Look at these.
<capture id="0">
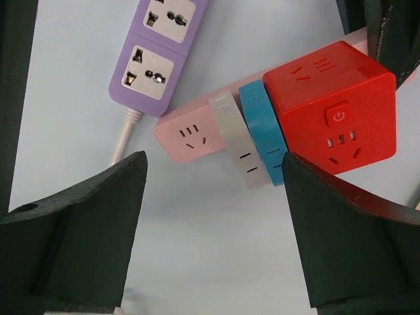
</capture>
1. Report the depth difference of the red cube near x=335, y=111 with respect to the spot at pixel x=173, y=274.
-0.142 metres
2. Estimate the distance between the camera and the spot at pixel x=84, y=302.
0.085 metres
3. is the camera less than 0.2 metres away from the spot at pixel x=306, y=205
yes
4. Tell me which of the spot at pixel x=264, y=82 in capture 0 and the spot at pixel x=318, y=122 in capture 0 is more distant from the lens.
the spot at pixel x=264, y=82 in capture 0
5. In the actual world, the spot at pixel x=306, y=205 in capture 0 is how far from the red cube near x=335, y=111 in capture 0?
0.053 metres
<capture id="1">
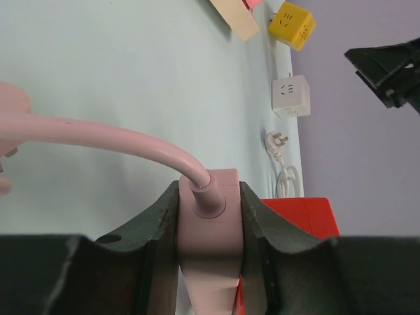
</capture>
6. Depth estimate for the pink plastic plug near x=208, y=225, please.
0.110 metres
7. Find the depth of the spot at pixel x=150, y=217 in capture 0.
0.259 metres
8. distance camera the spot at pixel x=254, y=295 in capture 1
0.091 metres
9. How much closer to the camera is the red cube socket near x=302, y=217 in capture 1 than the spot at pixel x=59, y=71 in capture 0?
0.063 metres
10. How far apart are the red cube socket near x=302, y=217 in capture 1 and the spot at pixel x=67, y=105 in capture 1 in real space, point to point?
0.159 metres
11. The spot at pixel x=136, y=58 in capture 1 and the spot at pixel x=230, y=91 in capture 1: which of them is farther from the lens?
the spot at pixel x=230, y=91 in capture 1
